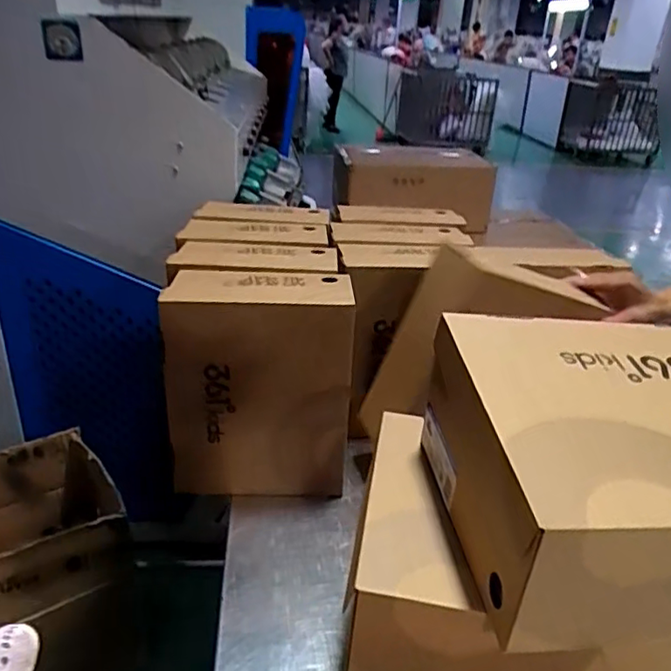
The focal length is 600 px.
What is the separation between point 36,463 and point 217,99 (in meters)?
0.923

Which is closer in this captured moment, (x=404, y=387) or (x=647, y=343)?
(x=647, y=343)

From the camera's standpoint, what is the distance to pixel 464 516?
19.69 inches

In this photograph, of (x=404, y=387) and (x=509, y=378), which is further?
(x=404, y=387)

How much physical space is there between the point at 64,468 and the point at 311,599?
2.869 ft

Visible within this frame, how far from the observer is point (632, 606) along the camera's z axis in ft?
1.350

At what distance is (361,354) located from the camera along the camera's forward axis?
3.217ft

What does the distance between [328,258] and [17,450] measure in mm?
892

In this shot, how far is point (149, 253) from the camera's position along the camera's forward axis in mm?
1278

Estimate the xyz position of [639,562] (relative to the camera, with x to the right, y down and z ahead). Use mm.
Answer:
(198, 148, 390)

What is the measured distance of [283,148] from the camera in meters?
2.191

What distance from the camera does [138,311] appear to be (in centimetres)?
127.9

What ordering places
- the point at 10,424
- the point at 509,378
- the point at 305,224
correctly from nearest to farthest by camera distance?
the point at 509,378, the point at 305,224, the point at 10,424

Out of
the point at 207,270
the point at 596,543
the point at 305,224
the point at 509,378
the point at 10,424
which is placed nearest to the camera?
the point at 596,543

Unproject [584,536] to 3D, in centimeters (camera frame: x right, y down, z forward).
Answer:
(15.7, 12.6, 37.6)

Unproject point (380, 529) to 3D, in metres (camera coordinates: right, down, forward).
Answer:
(0.038, 0.166, 0.510)

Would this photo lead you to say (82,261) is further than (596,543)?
Yes

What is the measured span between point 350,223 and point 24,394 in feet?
3.027

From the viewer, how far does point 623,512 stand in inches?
15.17

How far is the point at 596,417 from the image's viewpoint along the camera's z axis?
473 mm

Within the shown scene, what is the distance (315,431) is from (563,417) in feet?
1.400

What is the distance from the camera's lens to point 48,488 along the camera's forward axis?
138.5cm

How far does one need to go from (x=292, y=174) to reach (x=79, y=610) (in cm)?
140.1
